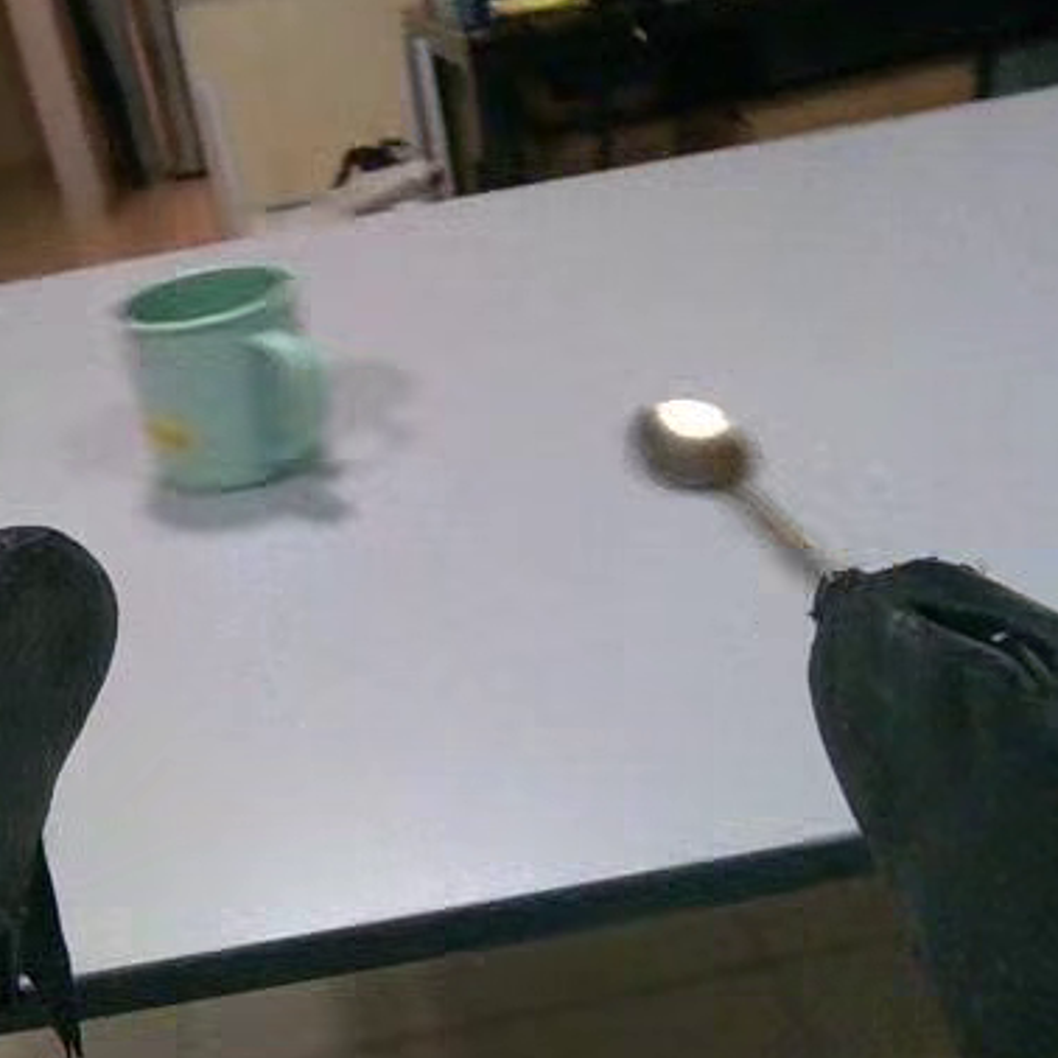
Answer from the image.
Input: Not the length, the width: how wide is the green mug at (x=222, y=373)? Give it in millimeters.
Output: Something like 72 mm.
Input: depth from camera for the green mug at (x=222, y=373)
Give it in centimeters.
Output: 43 cm from the camera.
